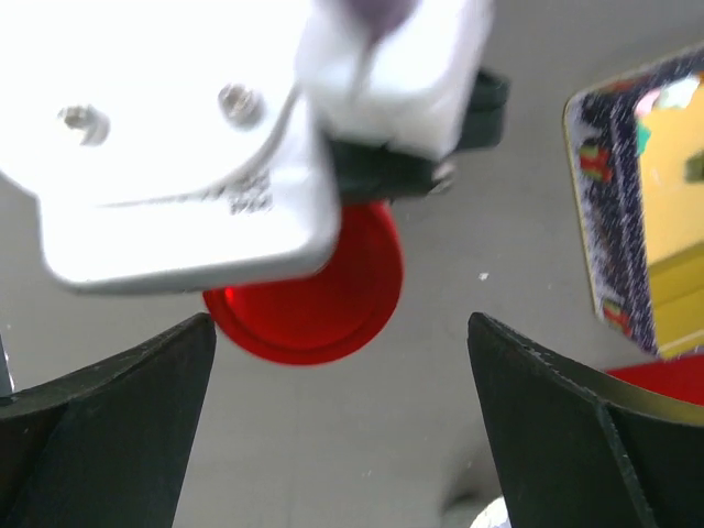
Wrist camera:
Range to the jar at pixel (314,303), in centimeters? 13.9
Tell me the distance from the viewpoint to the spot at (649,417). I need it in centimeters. 6.7
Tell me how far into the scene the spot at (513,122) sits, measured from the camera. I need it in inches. 10.1
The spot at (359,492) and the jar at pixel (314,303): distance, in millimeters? 268
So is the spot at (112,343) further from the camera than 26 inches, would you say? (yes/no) No.
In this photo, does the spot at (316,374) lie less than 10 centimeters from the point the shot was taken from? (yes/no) No.
